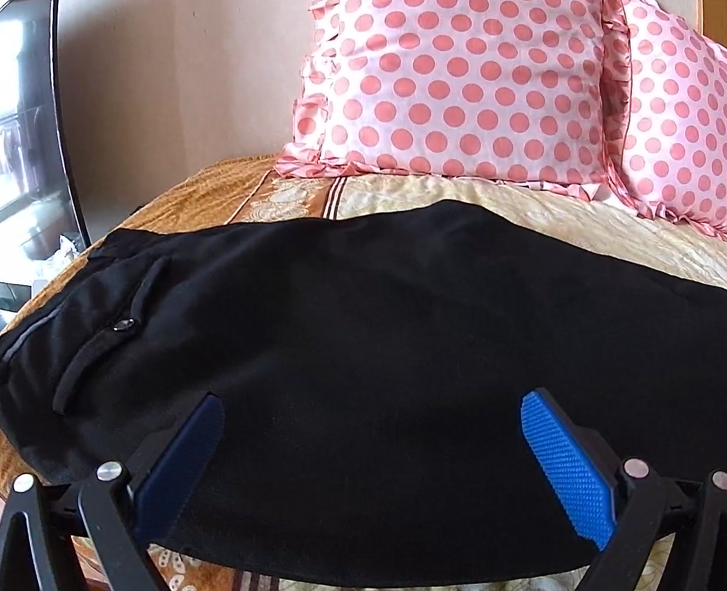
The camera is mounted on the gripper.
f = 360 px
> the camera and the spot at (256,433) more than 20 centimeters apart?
no
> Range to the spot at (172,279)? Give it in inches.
about 8.8 inches
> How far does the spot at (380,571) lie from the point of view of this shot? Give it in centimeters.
about 10.2 centimeters
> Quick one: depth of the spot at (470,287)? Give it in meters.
about 0.237 meters
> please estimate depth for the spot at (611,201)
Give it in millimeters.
about 444 millimeters
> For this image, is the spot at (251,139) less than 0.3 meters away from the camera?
no
